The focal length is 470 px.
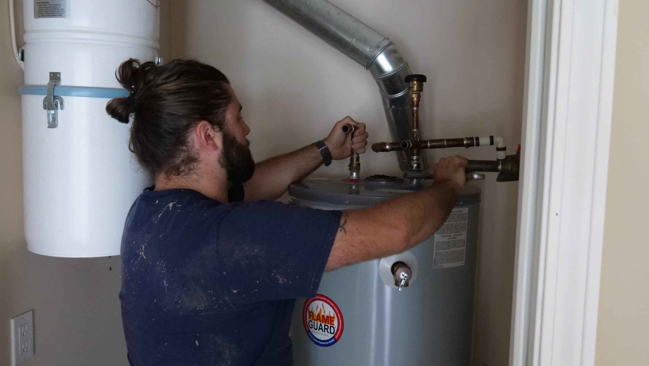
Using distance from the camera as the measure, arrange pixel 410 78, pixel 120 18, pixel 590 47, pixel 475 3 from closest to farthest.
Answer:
1. pixel 590 47
2. pixel 120 18
3. pixel 410 78
4. pixel 475 3

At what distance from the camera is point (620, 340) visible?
0.57m

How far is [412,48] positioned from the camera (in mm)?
1642

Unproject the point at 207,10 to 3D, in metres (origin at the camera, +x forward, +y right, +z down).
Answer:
(1.81, -0.46, -0.67)

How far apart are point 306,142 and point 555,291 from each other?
4.22 feet

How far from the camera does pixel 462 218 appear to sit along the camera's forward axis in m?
1.08

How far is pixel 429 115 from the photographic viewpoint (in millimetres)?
1649

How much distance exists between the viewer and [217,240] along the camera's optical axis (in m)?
0.84

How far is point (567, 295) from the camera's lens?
1.87ft

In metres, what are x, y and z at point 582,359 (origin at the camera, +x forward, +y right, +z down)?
(0.57, 0.32, 0.22)

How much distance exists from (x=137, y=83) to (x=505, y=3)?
46.6 inches

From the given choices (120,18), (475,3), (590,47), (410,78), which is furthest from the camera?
(475,3)

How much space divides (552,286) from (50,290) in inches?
46.2

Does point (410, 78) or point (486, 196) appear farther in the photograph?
point (486, 196)

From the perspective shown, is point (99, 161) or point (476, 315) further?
point (476, 315)

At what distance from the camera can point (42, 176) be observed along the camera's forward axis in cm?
100

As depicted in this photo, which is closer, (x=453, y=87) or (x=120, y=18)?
(x=120, y=18)

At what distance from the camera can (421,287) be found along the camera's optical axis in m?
1.05

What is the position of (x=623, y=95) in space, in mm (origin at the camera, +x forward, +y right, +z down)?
(547, 349, -102)

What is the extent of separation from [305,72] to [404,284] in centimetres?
101

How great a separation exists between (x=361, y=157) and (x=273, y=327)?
0.85 metres

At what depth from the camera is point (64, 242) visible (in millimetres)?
1007

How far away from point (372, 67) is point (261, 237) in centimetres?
74
